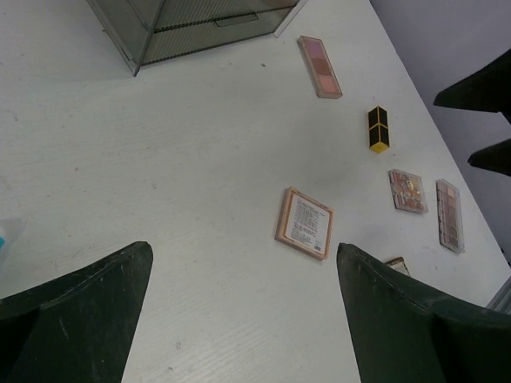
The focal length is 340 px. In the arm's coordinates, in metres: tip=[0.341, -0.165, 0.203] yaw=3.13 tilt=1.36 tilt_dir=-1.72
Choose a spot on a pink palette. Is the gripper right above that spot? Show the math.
Pink palette: pixel (327, 89)
Spot straight below the gripper: (138, 309)
Error right in the picture ≈ 0.232 m
Error up in the picture ≈ 0.348 m
Picture right, in the arm's axes = (cos(yaw), sin(yaw)) = (cos(3.13), sin(3.13)) = (-1.000, 0.012)
Picture up, in the arm's axes = (-sin(yaw), cos(yaw)) = (-0.012, -1.000)
Move = error right × picture right + error up × picture up = 0.232 × (-1.000, 0.012) + 0.348 × (-0.012, -1.000) = (-0.236, -0.345) m
Goal = tip + move = (0.341, -0.165) + (-0.236, -0.345) = (0.105, -0.510) m
Distance to move = √((-0.236)² + (-0.345)²) = 0.418 m
Lined up (within 0.02 m)? 0.418 ≥ 0.02, so no
